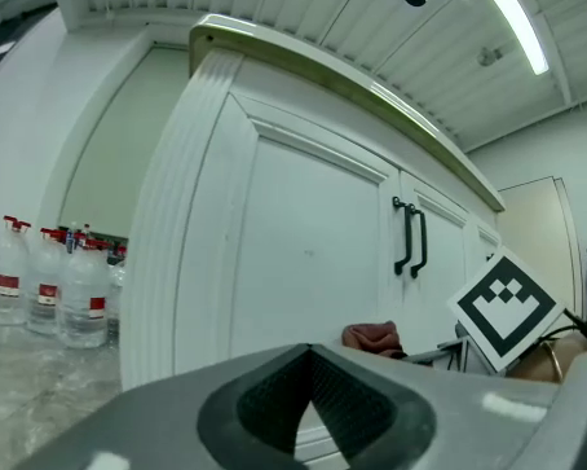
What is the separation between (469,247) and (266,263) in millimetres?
495

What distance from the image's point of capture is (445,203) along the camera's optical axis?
1.170ft

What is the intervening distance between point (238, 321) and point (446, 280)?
0.384m

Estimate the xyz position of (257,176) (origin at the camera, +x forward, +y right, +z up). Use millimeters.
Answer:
(213, -40, 65)

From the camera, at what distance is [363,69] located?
6.079 ft

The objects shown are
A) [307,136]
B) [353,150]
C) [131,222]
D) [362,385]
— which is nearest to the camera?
[362,385]

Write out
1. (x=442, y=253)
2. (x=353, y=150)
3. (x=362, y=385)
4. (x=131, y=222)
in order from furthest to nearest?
(x=131, y=222)
(x=442, y=253)
(x=353, y=150)
(x=362, y=385)

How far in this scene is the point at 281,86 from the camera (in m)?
0.247

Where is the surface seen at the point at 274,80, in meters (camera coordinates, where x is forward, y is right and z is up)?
(0.244, -0.029, 0.223)

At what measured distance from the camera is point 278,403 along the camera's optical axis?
7.2 centimetres

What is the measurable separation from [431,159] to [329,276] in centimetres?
37.8

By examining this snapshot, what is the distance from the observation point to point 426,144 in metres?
0.354

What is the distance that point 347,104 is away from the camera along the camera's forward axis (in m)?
0.292

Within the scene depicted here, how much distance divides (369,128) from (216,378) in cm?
37.3

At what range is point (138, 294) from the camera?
14.5cm

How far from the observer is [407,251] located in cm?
25.1

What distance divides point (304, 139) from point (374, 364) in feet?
0.823

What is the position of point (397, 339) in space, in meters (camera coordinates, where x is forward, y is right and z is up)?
(0.174, 0.110, -0.111)

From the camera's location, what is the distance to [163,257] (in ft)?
0.521

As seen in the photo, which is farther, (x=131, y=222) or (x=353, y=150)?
(x=131, y=222)

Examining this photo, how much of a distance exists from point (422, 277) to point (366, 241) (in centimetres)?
13.5

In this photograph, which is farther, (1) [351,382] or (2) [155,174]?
(2) [155,174]
